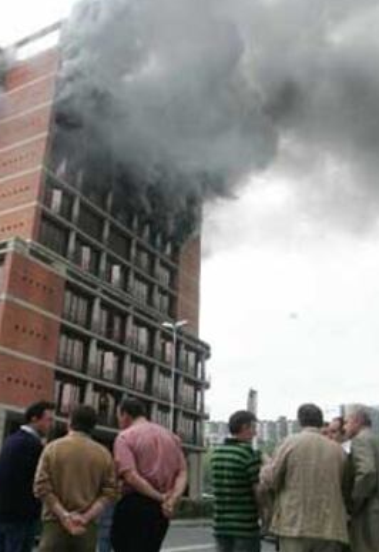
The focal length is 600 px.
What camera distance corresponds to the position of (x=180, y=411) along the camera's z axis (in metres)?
47.0

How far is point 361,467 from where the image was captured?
3.79 meters

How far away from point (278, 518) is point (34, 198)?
35.3 m

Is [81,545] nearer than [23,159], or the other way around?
[81,545]

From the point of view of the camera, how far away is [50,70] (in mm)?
41392

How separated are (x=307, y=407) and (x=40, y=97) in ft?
133

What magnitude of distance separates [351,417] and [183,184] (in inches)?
1581

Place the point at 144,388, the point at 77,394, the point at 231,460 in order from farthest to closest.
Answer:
1. the point at 144,388
2. the point at 77,394
3. the point at 231,460

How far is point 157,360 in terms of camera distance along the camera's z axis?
44999 millimetres

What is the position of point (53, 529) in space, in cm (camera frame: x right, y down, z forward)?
(-77, 143, 336)

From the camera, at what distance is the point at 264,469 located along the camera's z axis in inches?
150

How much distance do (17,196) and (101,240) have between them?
7.29m

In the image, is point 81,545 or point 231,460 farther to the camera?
point 231,460

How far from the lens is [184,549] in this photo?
46.2 feet

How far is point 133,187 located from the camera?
4495cm

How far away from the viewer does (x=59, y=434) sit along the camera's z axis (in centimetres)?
512

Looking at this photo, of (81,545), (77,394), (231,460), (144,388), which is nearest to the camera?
(81,545)

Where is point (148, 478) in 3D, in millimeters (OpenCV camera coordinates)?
(-245, 1213, 3590)

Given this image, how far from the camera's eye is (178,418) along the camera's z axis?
47065mm

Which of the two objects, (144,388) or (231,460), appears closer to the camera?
(231,460)

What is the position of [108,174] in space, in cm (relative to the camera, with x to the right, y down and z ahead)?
(-583, -732, 4344)

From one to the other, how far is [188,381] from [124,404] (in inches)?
1805

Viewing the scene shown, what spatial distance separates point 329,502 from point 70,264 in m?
35.0
